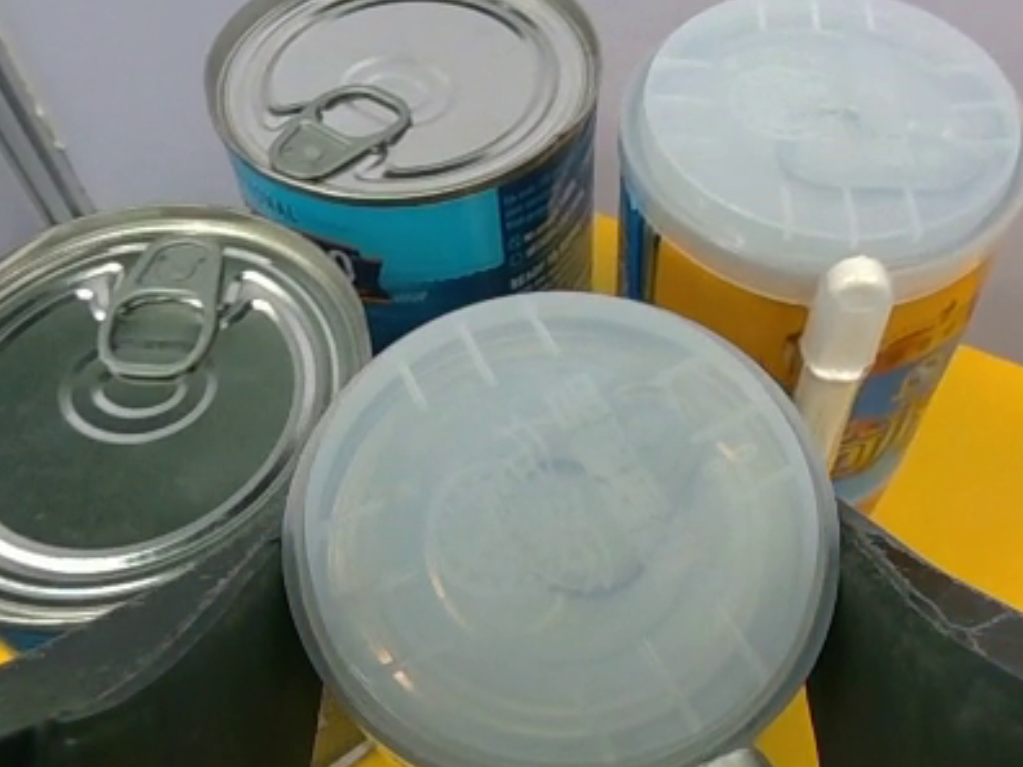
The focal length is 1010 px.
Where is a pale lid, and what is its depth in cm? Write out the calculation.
Location: (559, 533)
Endpoints: (335, 688), (789, 406)
Span in pixels = √((789 − 335)² + (688 − 406)²) = 534 px
Physical span ≈ 6.2 cm
Distance = focal length × physical span / span in pixels = 1010 × 6.2 / 534 = 11.7 cm
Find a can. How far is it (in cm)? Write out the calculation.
Location: (399, 94)
Endpoints: (240, 188), (597, 84)
Span in pixels = √((597 − 240)² + (188 − 84)²) = 372 px
Physical span ≈ 7.9 cm
Distance = focal length × physical span / span in pixels = 1010 × 7.9 / 372 = 21.4 cm
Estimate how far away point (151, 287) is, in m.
0.187
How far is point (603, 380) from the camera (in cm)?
12.5
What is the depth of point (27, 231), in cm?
81.5
